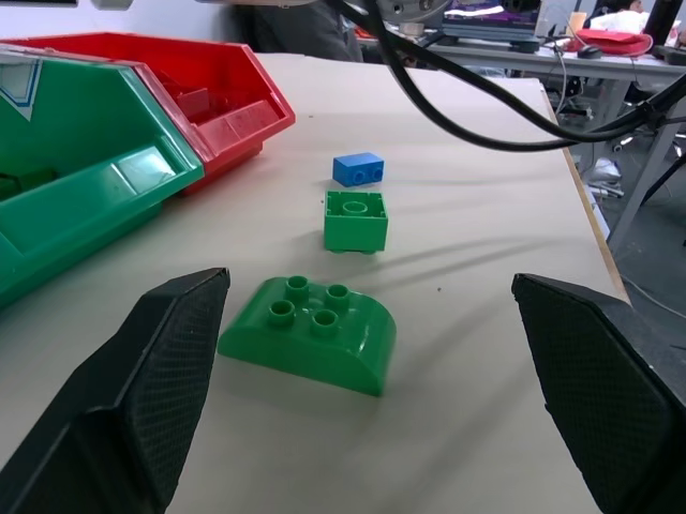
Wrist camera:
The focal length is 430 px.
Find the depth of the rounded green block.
The rounded green block sits about 14.4cm away.

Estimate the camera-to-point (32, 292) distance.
18.3cm, roughly.

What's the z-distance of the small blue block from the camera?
Close to 28.6cm.

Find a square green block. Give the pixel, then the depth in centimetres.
(355, 220), 20.9cm

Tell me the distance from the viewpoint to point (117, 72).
It's about 21.6cm away.

